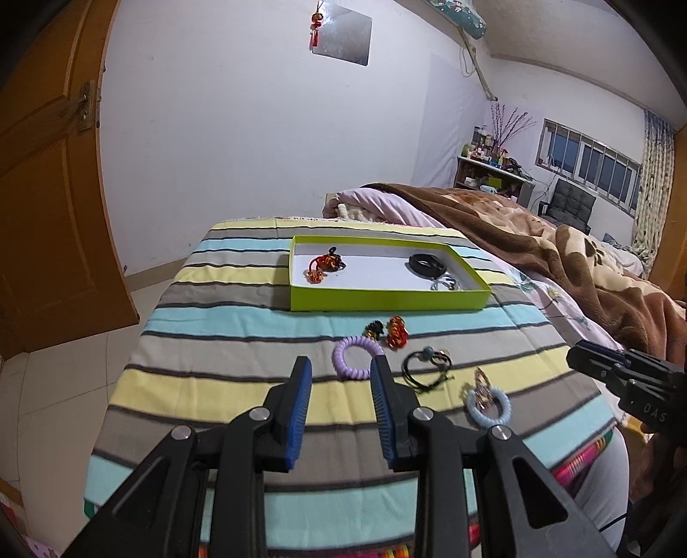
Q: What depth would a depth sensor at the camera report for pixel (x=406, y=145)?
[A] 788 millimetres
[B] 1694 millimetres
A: B
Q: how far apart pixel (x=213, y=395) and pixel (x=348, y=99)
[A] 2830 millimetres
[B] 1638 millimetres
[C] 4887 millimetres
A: B
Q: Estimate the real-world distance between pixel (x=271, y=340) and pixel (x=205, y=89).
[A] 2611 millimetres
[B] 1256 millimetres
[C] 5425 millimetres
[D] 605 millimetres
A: B
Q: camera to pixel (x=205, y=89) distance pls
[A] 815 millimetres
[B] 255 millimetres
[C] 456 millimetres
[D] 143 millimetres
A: A
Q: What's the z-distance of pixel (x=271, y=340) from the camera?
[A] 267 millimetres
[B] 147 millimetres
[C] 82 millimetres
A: A
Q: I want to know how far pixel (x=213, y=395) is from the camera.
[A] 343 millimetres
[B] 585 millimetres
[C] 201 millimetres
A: C
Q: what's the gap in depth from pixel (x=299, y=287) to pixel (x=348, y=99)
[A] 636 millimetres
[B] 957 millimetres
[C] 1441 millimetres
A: B
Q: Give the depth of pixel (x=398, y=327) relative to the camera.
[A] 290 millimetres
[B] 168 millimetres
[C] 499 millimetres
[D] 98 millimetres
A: A
